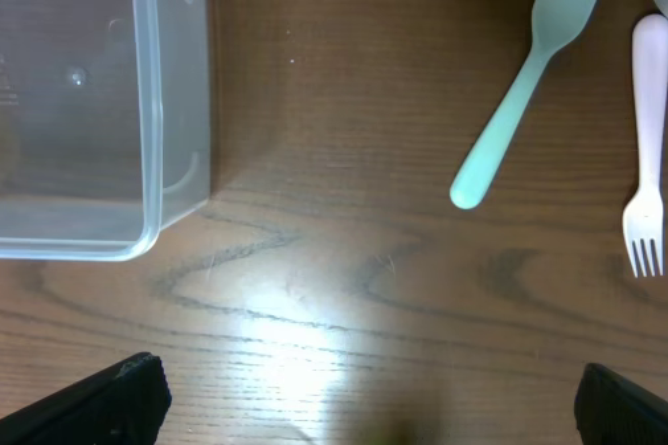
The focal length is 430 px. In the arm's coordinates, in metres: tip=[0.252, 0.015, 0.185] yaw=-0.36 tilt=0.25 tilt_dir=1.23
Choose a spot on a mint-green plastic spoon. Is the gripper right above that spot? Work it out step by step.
Mint-green plastic spoon: at (558, 21)
Spot straight below the gripper: (368, 235)
Offset right in the image ≈ 0.111 m
Offset up in the image ≈ 0.131 m
Image right, in the arm's axes = (cos(yaw), sin(yaw)) = (cos(-0.36), sin(-0.36)) = (0.936, -0.352)
Image up, in the arm's axes = (-sin(yaw), cos(yaw)) = (0.352, 0.936)
Move = offset right × image right + offset up × image up = 0.111 × (0.936, -0.352) + 0.131 × (0.352, 0.936) = (0.150, 0.084) m
New position = tip + move = (0.252, 0.015) + (0.150, 0.084) = (0.402, 0.099) m
Length of the move = √(0.150² + 0.084²) = 0.172 m
Lined up (within 0.02 m)? 0.172 ≥ 0.02, so no
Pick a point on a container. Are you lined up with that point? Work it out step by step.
Container: at (80, 74)
Spot straight below the gripper: (368, 235)
Offset right in the image ≈ -0.185 m
Offset up in the image ≈ 0.105 m
Image right, in the arm's axes = (cos(yaw), sin(yaw)) = (cos(-0.36), sin(-0.36)) = (0.936, -0.352)
Image up, in the arm's axes = (-sin(yaw), cos(yaw)) = (0.352, 0.936)
Move = offset right × image right + offset up × image up = -0.185 × (0.936, -0.352) + 0.105 × (0.352, 0.936) = (-0.136, 0.163) m
New position = tip + move = (0.252, 0.015) + (-0.136, 0.163) = (0.116, 0.178) m
Length of the move = √((-0.136)² + 0.163²) = 0.212 m
Lined up (within 0.02 m)? 0.212 ≥ 0.02, so no
